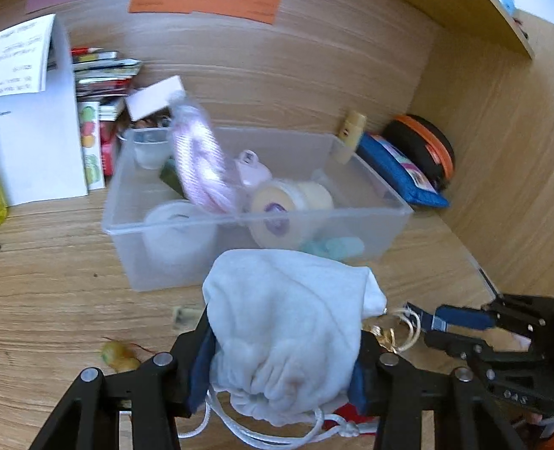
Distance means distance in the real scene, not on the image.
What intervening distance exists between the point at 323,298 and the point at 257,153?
0.844 ft

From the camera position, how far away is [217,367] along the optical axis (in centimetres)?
7.9

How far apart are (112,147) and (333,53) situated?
359mm

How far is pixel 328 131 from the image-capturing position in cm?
46.3

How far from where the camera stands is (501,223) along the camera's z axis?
304mm

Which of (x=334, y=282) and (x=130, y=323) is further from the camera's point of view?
(x=130, y=323)

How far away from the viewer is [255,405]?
0.075 metres

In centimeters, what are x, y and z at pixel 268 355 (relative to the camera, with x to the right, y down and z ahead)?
(-0.2, 4.0, 7.2)

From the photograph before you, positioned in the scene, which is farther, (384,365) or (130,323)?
(130,323)

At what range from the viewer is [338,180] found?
0.338 meters

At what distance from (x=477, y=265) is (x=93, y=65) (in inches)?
24.26

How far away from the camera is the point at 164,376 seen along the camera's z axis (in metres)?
0.063

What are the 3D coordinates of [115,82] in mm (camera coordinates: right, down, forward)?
(-165, -150, 202)

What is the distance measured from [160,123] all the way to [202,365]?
295mm

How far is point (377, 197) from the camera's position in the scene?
272mm

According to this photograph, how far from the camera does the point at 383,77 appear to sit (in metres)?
0.409

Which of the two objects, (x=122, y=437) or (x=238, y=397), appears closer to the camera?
(x=238, y=397)

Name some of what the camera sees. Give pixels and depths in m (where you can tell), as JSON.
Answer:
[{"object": "table", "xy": [44, 308]}, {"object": "clear plastic bin", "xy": [362, 219]}, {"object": "white drawstring pouch", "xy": [290, 325], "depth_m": 0.079}]
